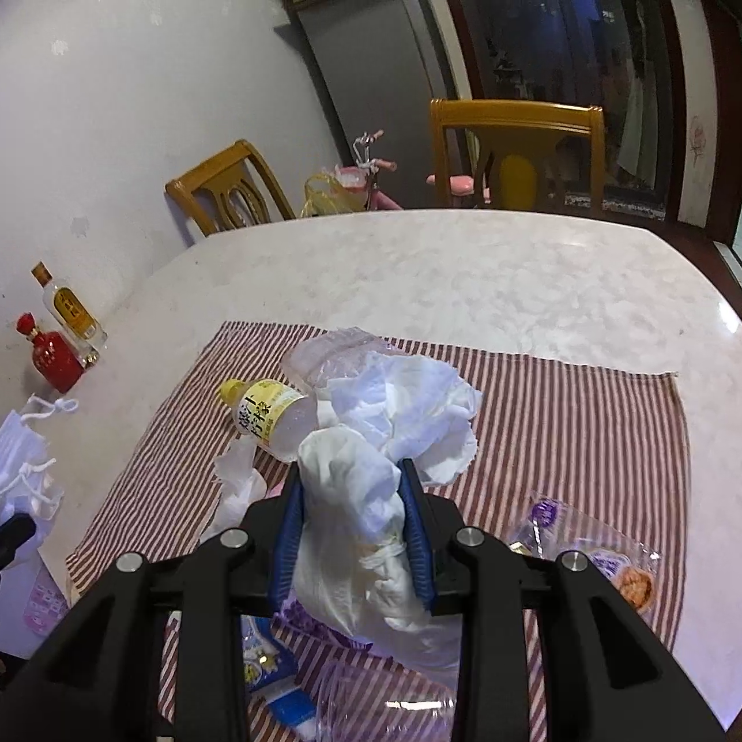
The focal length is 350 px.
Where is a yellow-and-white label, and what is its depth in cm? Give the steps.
Pixel: (262, 404)
Edges: (247, 431), (283, 383)
Size in the image = √((283 - 247)² + (431 - 383)²) = 60 px
Actual size ≈ 5.5 cm
Distance from the camera = focal length × actual size / size in the image = 350 × 5.5 / 60 = 32.1 cm
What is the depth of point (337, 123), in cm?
156.8
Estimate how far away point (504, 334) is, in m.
0.368
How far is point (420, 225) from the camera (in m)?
0.579
